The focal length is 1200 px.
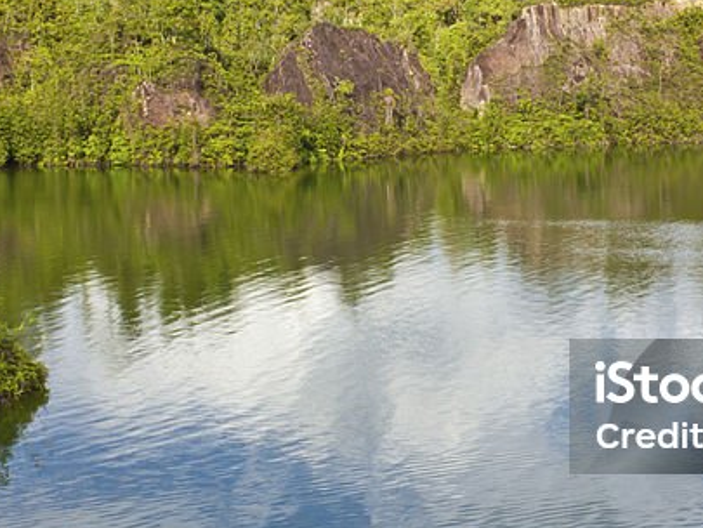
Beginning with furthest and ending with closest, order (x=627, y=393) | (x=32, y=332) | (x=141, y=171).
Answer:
1. (x=141, y=171)
2. (x=32, y=332)
3. (x=627, y=393)

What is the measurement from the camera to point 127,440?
21734mm

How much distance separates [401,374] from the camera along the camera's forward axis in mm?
25909

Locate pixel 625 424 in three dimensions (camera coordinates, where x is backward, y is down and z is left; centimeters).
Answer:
(-2222, 296, -507)

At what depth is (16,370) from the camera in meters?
24.2

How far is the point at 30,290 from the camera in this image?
34967 mm

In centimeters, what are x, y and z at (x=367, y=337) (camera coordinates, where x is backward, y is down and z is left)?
(-2923, 177, -39)

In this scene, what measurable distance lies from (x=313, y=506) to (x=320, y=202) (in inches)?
1569

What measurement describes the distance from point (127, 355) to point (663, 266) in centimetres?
1800

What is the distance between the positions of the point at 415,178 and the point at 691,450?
51359mm

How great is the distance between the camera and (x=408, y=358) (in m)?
27.2

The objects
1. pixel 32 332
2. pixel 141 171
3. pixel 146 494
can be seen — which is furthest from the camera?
pixel 141 171

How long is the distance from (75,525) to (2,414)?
5907 millimetres

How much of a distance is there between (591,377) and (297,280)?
13.3m

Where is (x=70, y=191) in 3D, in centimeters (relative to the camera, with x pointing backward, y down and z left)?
(-6298, -377, 1457)

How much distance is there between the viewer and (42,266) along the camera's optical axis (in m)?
39.1

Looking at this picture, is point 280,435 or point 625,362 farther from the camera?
point 625,362

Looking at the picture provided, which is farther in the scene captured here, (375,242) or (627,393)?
(375,242)

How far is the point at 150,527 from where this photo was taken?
1781 cm

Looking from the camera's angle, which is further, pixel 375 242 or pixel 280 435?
pixel 375 242

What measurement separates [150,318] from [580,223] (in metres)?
23.4

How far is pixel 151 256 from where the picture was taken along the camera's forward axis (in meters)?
41.2

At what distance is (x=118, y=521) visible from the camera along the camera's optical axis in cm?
1803
